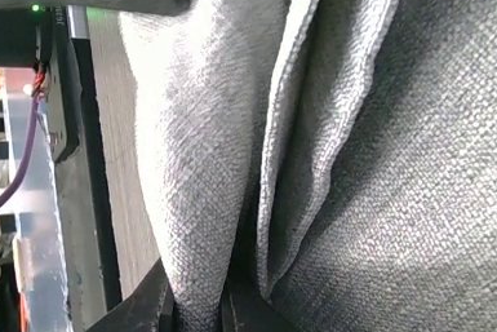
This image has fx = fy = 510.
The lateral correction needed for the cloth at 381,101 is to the right.
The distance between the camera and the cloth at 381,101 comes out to 9.5 cm.
